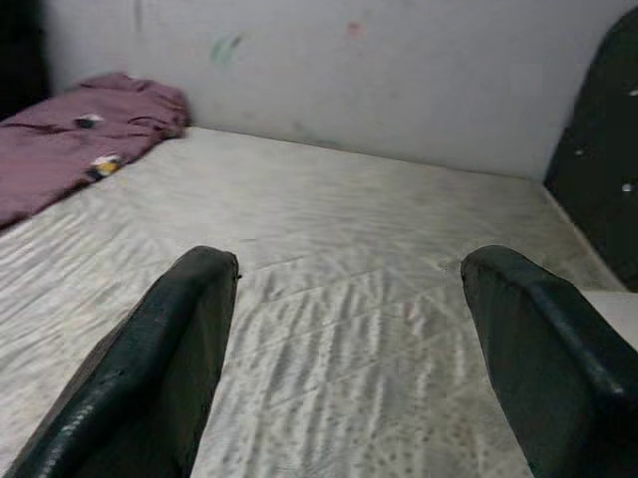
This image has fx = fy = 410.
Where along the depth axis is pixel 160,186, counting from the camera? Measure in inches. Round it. 41
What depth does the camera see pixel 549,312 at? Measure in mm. 69
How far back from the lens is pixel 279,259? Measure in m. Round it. 0.82
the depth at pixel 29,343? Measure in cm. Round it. 59
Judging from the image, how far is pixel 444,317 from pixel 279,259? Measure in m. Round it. 0.33
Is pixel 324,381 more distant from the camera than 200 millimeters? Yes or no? Yes
